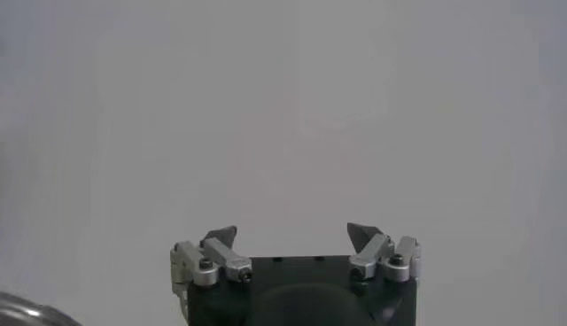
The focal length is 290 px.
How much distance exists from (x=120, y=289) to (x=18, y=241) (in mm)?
281

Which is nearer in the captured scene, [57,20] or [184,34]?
[184,34]

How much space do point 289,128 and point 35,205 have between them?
54.7 centimetres

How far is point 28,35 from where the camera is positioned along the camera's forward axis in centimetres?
66.4

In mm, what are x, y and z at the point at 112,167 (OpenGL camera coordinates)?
(-322, 1, -540)

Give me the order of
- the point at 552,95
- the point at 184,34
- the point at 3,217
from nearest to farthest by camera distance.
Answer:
the point at 552,95, the point at 184,34, the point at 3,217

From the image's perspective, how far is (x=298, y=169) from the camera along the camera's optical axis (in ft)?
1.43

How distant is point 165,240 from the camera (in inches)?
19.06

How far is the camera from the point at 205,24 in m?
0.53

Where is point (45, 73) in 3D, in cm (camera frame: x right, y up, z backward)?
(-53.1, 21.0, -63.8)

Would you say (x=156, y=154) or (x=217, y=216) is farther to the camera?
(x=156, y=154)

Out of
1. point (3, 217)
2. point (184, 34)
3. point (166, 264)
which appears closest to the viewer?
point (166, 264)

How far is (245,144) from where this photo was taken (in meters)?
0.47

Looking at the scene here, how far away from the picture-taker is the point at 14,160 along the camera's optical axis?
0.62 meters

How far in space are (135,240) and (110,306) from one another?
120 mm

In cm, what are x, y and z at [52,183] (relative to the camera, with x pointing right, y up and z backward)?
(-46.9, -3.1, -58.1)

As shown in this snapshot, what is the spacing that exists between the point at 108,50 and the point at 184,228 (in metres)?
0.41

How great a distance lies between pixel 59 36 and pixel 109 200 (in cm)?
41.0

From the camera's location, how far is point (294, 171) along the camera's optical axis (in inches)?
17.24

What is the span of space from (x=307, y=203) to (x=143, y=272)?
0.30m

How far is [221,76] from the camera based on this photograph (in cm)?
50.3

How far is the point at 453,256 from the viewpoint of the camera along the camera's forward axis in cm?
38.7

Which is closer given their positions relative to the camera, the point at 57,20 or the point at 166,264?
the point at 166,264
